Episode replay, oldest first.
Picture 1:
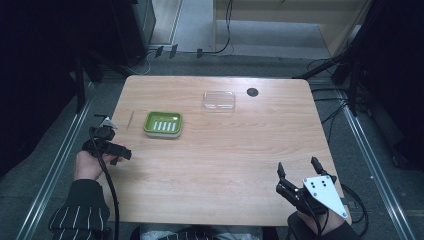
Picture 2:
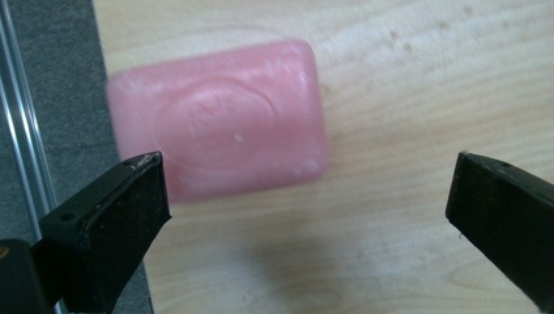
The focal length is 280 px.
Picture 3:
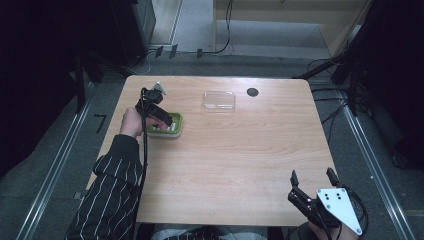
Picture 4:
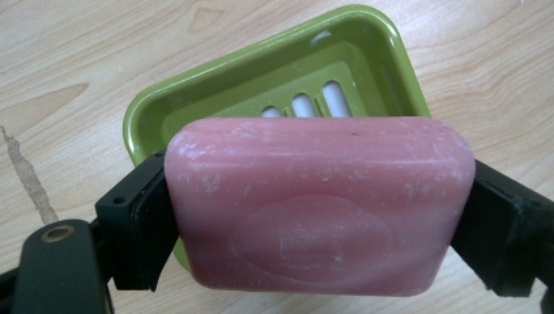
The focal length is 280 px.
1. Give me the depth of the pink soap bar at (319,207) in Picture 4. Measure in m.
0.070m
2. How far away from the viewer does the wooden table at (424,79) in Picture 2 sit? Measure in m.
0.125m
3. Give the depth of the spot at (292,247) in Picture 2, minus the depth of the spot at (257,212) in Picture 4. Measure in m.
0.062m
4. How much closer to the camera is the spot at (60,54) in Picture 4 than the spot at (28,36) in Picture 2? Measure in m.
0.636m
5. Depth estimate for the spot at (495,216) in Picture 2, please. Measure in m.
0.070m
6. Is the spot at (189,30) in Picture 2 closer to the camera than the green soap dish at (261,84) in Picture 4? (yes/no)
Yes
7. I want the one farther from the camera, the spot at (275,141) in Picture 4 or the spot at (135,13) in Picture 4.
The spot at (135,13) in Picture 4
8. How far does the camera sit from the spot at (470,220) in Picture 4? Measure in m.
0.076m
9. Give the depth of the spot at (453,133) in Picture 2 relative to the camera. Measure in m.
0.128m
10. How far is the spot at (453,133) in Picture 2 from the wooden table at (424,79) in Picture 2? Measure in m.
0.029m
